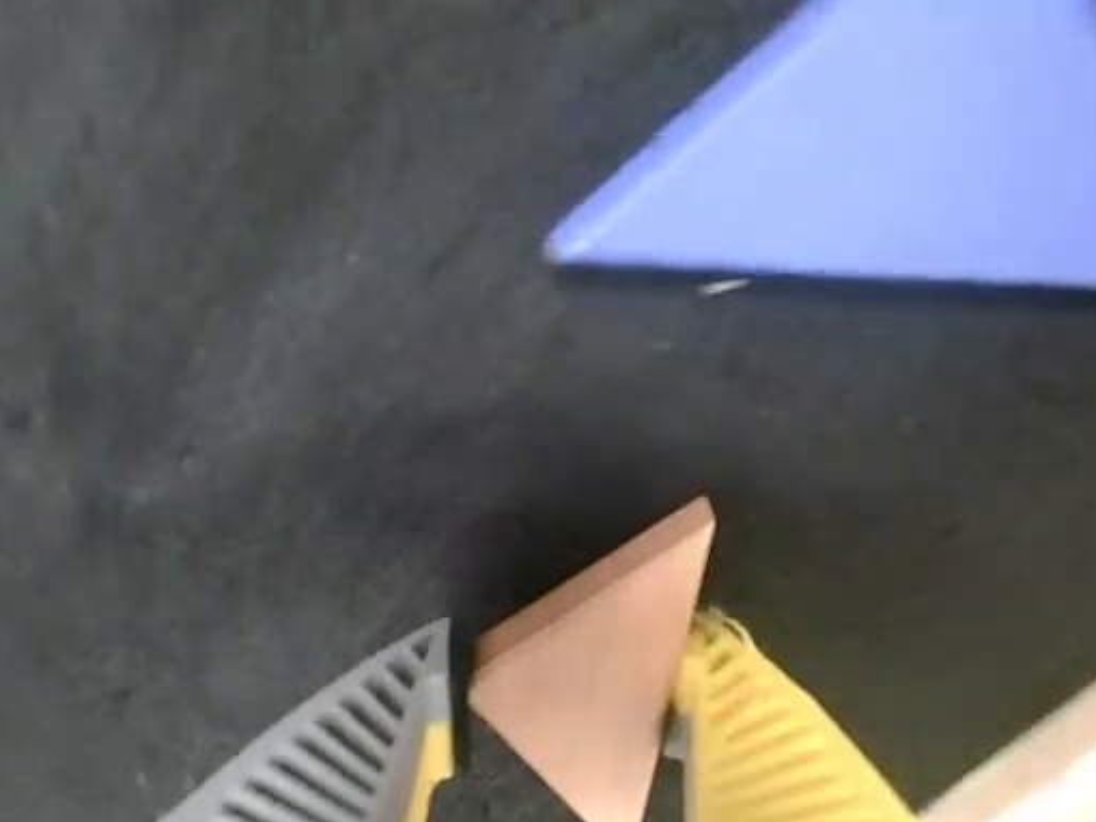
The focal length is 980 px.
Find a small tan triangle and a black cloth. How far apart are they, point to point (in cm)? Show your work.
Small tan triangle: pixel (603, 709), depth ≈ 11.5 cm
Black cloth: pixel (119, 323), depth ≈ 10.6 cm
Difference in the image plane ≈ 6.9 cm
Depth difference = 11.5 - 10.6 = 0.9 cm
Total distance = √(difference in the image plane² + depth difference²) = √(6.9² + 0.9²) = 7.0 cm
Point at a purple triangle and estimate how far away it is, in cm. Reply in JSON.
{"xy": [916, 151], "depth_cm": 9.2}
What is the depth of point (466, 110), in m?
0.096
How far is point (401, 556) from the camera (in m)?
0.122
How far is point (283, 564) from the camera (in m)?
0.122
